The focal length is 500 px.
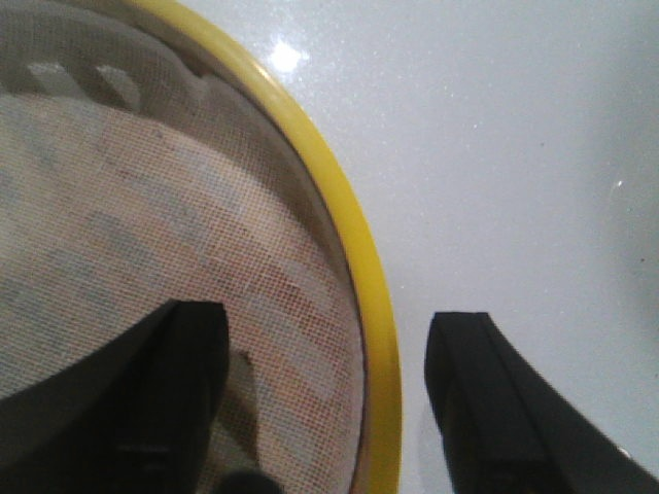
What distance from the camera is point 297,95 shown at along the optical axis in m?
0.183

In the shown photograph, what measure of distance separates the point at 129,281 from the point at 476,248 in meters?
0.112

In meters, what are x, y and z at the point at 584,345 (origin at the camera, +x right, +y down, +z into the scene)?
(0.084, 0.040, 0.168)

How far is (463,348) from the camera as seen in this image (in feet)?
0.318

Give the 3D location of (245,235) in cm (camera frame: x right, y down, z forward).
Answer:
(-2.5, 0.3, 14.6)

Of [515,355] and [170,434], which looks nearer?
[170,434]

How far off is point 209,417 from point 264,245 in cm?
5.6

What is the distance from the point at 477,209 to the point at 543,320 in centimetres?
4.3

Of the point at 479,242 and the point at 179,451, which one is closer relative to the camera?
the point at 179,451

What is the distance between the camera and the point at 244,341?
0.143 m

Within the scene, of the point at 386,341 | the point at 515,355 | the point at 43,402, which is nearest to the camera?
the point at 43,402

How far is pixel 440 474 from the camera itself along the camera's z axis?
0.161 metres

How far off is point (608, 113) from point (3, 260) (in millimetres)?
203

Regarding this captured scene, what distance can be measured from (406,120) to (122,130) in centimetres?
9.5

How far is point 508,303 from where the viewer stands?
0.170 m

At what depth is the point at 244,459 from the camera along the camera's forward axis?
0.137 meters

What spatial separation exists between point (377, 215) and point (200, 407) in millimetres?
102

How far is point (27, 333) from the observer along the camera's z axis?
0.144 metres

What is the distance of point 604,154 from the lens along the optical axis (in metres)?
0.179

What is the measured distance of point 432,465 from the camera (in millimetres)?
161

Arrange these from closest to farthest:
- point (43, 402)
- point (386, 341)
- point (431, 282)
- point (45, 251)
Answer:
point (43, 402) < point (386, 341) < point (45, 251) < point (431, 282)

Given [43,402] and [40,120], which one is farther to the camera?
[40,120]

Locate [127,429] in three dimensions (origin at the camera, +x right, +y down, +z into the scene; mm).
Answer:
(-30, 30, 75)
